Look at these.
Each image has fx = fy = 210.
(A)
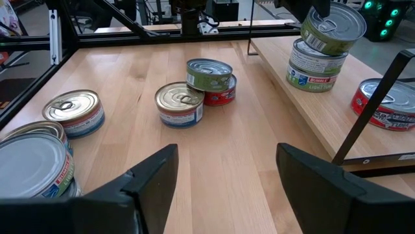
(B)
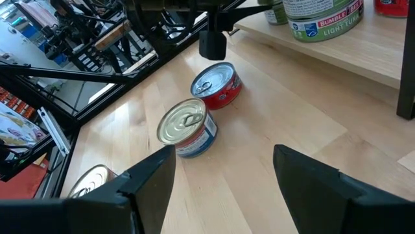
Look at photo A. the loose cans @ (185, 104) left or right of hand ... Left
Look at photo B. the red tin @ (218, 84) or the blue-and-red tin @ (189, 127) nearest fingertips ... The blue-and-red tin
